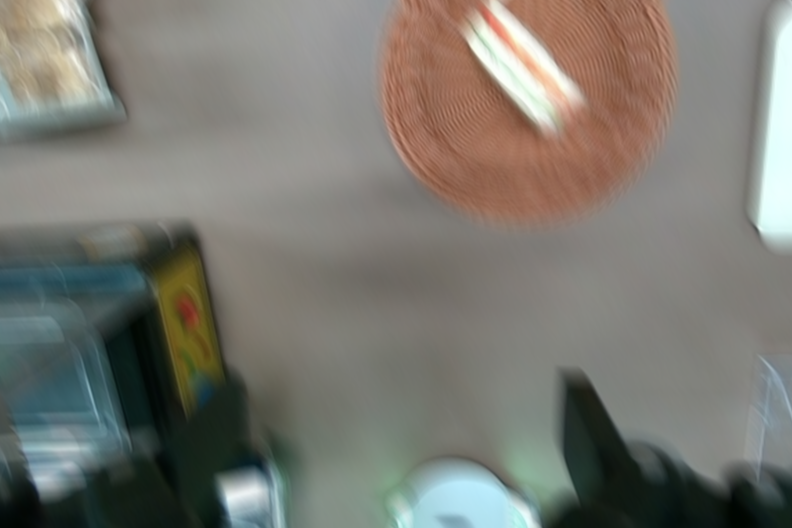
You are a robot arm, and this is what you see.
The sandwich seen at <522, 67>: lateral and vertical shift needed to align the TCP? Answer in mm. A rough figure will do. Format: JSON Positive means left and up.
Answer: {"left_mm": -83, "up_mm": 128}
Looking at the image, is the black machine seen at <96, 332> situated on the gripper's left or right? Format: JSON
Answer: {"value": "left"}
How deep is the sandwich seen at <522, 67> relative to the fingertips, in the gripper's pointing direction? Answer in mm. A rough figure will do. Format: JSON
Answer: {"value_mm": 353}
